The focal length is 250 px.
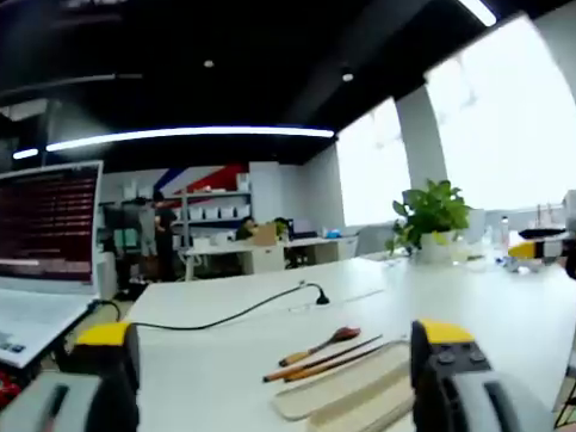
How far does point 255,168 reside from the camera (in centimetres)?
523.6

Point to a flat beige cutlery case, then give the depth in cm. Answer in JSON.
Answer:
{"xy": [348, 400], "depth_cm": 23.0}

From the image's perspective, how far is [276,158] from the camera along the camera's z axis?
5439 mm

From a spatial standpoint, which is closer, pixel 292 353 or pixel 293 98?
pixel 292 353

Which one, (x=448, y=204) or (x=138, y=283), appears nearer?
(x=448, y=204)

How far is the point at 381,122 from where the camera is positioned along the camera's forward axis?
10.823 feet

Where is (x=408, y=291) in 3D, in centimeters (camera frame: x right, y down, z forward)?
(34.2, 21.3, 62.6)

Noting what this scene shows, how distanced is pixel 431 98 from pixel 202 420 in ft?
10.624

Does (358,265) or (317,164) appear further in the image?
(317,164)

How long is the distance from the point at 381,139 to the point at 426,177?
1.033 meters

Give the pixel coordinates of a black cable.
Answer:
[235,314]

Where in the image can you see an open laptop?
(25, 279)

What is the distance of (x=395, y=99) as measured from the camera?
113.09 inches

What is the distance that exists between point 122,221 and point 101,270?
0.795m

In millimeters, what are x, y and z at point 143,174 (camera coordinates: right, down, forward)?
(-2946, -846, 4466)

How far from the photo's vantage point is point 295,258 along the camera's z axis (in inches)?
136.28

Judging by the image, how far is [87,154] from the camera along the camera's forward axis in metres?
3.545

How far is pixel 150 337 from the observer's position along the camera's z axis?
421 millimetres

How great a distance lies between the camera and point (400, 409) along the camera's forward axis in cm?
19.0

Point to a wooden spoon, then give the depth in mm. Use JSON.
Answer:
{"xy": [324, 345], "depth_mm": 387}

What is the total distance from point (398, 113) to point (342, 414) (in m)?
3.390
